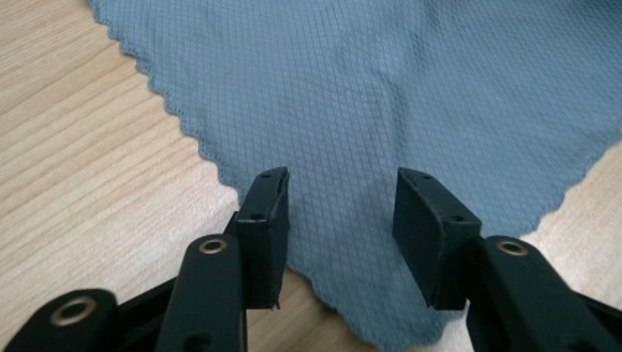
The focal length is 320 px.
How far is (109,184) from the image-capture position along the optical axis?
0.117m

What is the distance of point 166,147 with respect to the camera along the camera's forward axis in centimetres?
12.3

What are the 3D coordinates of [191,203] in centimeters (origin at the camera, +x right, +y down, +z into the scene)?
(-4.3, 1.0, 11.4)

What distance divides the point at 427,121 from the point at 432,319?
0.073 metres

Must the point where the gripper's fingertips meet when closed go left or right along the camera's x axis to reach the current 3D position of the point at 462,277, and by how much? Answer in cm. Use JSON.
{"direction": "right", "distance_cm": 2.4}

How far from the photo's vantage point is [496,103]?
0.130 metres

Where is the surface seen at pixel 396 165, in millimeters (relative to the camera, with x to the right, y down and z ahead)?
(32, -4, 119)

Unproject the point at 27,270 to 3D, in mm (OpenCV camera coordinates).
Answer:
(-94, 31, 105)

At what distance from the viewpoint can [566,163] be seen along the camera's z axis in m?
0.119

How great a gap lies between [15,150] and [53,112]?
20 millimetres

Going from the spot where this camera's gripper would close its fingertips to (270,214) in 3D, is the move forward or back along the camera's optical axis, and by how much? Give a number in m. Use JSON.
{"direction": "back", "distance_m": 0.041}

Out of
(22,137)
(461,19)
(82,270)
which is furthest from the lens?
(461,19)

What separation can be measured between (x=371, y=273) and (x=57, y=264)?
10.5cm

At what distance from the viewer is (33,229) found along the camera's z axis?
110 millimetres

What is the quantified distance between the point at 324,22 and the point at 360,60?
0.028 meters

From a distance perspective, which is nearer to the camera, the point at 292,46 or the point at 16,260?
the point at 16,260

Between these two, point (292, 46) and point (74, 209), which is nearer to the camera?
point (74, 209)

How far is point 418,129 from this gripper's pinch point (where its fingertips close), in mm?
43

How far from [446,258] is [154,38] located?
0.493 ft

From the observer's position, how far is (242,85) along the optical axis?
13.4 centimetres

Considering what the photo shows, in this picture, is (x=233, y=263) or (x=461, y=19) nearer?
(x=233, y=263)

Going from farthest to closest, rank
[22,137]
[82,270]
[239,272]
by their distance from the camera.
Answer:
[22,137]
[82,270]
[239,272]

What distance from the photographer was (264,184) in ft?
0.283

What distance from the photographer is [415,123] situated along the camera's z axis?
126 millimetres

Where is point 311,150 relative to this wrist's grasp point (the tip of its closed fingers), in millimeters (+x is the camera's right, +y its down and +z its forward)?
(-9, -17, 8)

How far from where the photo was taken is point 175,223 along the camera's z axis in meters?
0.111

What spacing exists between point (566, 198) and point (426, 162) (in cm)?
5.1
